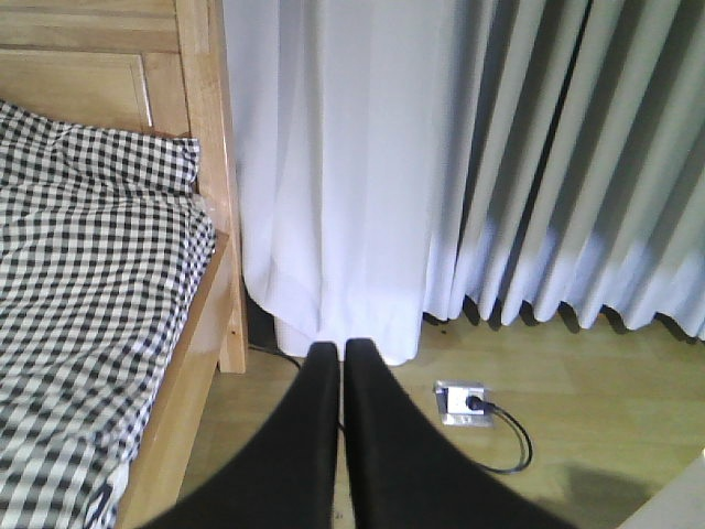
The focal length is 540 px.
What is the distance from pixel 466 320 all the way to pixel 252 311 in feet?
1.961

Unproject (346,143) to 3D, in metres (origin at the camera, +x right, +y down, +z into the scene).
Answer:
(0.012, -0.186, 1.036)

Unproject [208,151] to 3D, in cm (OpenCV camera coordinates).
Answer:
(-23.5, -16.1, 97.6)

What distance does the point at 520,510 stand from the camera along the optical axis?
6.1cm

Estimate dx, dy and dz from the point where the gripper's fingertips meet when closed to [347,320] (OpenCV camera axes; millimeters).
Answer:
(16, 146, 1096)

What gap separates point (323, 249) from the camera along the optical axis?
1.110 meters

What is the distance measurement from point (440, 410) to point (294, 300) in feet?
1.386

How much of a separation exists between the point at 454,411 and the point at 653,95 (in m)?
0.802

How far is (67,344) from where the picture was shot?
642 millimetres

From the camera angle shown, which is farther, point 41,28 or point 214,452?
point 214,452

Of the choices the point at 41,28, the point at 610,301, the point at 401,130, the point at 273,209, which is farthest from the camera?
the point at 610,301

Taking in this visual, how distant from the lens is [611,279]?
136.3 centimetres

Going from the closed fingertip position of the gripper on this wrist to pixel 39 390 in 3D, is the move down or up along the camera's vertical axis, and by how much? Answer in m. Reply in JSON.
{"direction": "down", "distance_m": 0.120}

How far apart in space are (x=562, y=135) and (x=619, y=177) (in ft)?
0.774

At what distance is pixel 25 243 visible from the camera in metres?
0.770

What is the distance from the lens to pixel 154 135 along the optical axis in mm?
979

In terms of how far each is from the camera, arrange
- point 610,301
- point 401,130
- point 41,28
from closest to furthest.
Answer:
point 41,28
point 401,130
point 610,301

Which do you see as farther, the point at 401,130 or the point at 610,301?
the point at 610,301

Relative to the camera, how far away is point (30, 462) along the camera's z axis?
0.478 metres

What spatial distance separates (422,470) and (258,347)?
4.379 ft

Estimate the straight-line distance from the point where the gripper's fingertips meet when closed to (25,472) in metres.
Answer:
0.472

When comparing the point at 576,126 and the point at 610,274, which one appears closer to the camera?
the point at 576,126

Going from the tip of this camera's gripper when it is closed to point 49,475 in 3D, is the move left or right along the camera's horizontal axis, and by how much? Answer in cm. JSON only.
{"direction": "left", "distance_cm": 25.3}

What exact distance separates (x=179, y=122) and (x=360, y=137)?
0.335m

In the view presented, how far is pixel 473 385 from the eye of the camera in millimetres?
1290

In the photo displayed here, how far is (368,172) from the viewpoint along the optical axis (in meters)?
1.087

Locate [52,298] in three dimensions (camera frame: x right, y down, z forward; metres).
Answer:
(-0.373, 0.073, 0.712)
